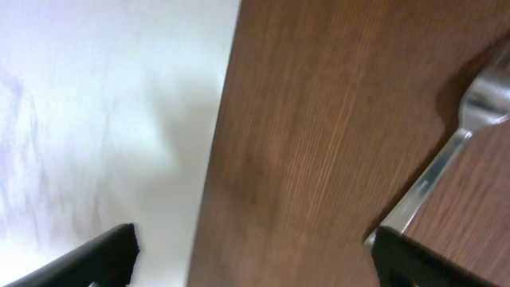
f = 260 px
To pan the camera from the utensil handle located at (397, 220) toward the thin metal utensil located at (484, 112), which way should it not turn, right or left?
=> Left
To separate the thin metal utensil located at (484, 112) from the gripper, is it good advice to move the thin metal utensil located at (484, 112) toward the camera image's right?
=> Yes
